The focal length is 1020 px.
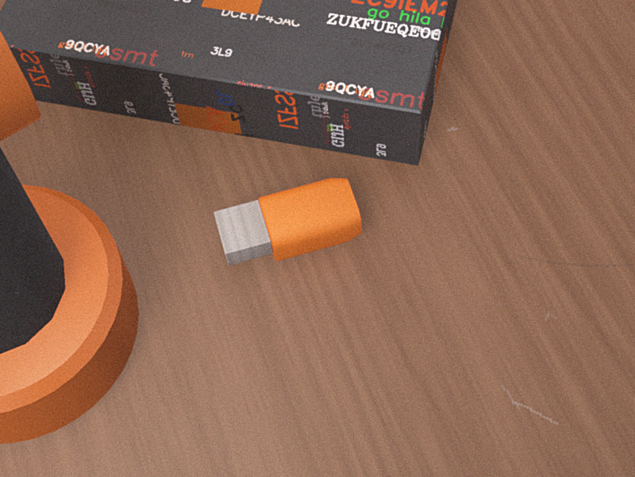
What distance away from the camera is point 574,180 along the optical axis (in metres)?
0.400

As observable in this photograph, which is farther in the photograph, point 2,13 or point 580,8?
point 580,8

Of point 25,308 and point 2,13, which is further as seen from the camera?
point 2,13

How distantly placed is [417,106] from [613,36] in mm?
112

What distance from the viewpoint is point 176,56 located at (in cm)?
39.7

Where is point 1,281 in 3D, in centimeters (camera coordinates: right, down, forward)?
(-9.6, 1.3, 31.0)

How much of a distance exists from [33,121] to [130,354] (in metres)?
0.129

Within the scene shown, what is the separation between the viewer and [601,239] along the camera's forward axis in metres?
0.386

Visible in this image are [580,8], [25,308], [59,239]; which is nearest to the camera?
[25,308]

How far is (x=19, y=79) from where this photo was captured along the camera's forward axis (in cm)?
24.3

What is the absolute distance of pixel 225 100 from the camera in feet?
1.315

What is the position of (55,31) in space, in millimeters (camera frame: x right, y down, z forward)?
(-104, -82, 407)

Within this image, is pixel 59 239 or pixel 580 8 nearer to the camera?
pixel 59 239

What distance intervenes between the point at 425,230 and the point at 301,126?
6.4cm

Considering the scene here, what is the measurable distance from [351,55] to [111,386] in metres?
0.153

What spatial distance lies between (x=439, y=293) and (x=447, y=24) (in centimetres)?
11.6

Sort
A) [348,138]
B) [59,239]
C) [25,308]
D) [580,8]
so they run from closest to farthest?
1. [25,308]
2. [59,239]
3. [348,138]
4. [580,8]

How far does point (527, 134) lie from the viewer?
1.353 feet

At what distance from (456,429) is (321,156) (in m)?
0.125

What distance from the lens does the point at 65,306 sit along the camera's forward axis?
34.6cm

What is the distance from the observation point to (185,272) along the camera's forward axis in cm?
39.0

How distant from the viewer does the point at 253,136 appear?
1.371 feet

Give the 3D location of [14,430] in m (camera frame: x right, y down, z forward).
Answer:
(-0.103, 0.065, 0.346)
